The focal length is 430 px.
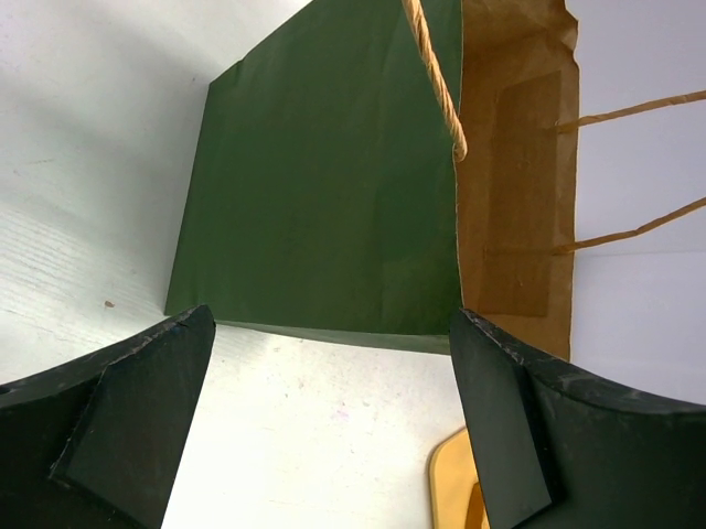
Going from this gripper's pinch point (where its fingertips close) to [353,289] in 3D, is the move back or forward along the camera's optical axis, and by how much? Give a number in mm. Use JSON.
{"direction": "forward", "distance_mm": 44}

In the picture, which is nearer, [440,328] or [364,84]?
[440,328]

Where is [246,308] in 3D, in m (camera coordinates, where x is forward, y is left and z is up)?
(0.259, 0.059, -0.023)

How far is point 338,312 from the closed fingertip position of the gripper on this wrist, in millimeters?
51

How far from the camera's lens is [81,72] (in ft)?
1.03

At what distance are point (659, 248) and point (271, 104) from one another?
949 mm

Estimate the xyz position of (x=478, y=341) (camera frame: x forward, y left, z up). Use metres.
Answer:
(0.118, -0.036, -0.020)

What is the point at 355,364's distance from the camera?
0.50m

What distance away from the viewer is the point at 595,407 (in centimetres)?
6.4

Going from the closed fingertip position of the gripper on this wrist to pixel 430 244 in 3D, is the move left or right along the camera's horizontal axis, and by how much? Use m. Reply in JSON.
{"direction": "right", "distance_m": 0.038}

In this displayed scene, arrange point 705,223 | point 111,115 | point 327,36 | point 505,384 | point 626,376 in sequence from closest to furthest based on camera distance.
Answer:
point 505,384
point 327,36
point 111,115
point 705,223
point 626,376

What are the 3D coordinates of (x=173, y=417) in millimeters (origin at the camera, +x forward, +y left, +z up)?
(117, 47, -40)

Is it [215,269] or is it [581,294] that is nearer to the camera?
[215,269]

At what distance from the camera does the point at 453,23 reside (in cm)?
16.5

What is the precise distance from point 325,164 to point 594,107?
1.941 ft

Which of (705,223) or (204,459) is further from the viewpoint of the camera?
(705,223)

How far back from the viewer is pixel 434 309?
160 millimetres

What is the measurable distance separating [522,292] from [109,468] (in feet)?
0.73

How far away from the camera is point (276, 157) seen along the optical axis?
262 millimetres

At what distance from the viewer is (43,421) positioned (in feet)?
0.22

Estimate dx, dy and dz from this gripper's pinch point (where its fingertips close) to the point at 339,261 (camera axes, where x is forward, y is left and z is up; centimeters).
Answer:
(5.4, -0.3, 2.0)

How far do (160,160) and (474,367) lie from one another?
0.32 metres

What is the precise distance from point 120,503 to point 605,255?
43.61 inches

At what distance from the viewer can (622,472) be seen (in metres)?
0.06

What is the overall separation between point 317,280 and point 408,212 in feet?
0.21

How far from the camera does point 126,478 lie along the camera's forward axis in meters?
0.09

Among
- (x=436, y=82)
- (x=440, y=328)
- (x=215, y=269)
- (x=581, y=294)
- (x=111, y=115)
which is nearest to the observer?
(x=436, y=82)
